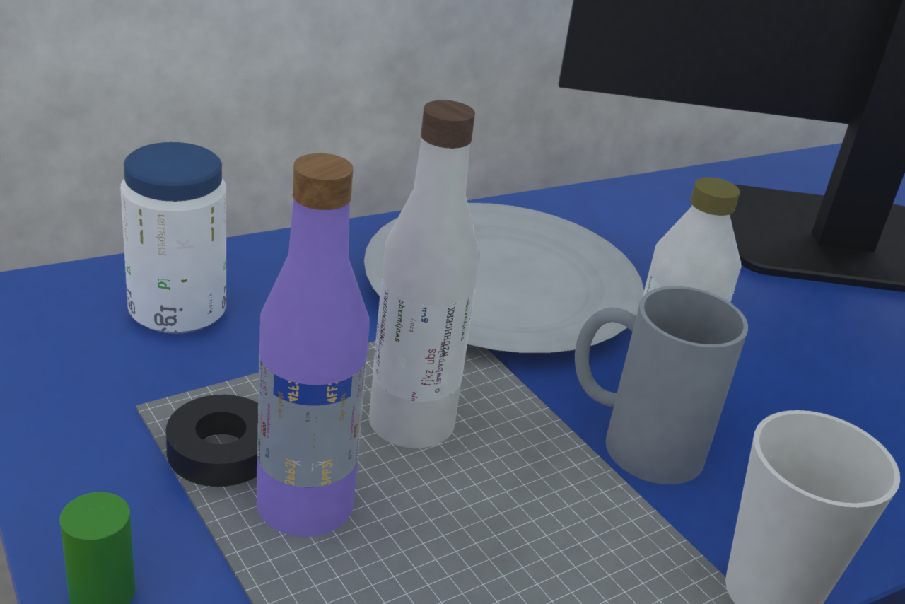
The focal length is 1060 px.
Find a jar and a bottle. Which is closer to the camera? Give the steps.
Jar: pixel (174, 236), depth ~ 74.5 cm
Bottle: pixel (312, 361), depth ~ 56.7 cm
Compare the depths: 56.7 < 74.5
Closer: bottle
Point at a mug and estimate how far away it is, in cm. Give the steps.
Position in the image: (667, 380)
Endpoints: (620, 466), (678, 286)
Size in pixels = sqrt((678 - 620)**2 + (466 - 286)**2) = 189 px
Real size ~ 12.8 cm
Depth = focal length * real size / size in pixels = 1060 * 12.8 / 189 = 71.8 cm
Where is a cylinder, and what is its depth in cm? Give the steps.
Position in the image: (98, 549)
Endpoints: (64, 551), (132, 546)
Size in pixels = sqrt((132 - 64)**2 + (551 - 546)**2) = 68 px
Real size ~ 3.4 cm
Depth = focal length * real size / size in pixels = 1060 * 3.4 / 68 = 53.0 cm
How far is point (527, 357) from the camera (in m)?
0.82
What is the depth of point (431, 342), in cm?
66.9
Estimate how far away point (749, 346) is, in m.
0.87
